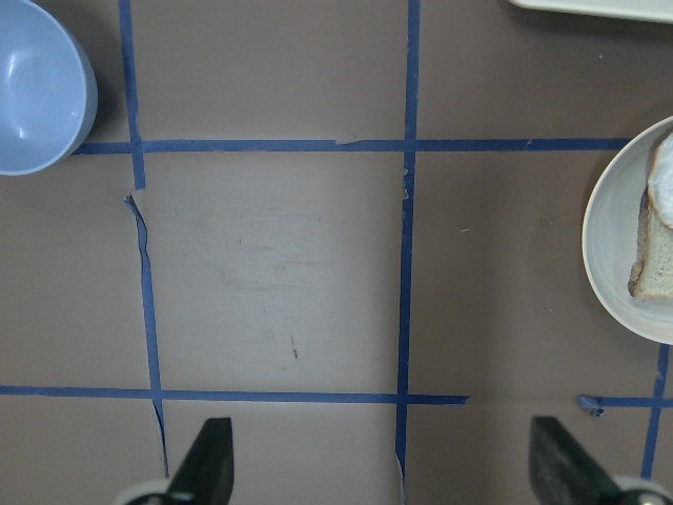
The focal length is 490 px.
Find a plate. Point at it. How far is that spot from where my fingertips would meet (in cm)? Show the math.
Where the fingertips would meet: pixel (377, 429), depth ≈ 16.0 cm
Plate: pixel (611, 216), depth ≈ 41.9 cm
Forward = object depth − fingertip depth = 41.9 − 16.0 = 25.9 cm
Right of the fingertips ≈ 22.2 cm
Down from the fingertips ≈ -9.0 cm
Straight-line distance = √(forward² + right² + down²) = √(25.9² + 22.2² + (-9.0)²) = 35.3 cm
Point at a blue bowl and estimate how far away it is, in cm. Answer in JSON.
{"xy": [47, 81], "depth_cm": 41.4}
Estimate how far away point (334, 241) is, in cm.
44.0
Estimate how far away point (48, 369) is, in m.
0.477
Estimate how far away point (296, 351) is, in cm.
46.3
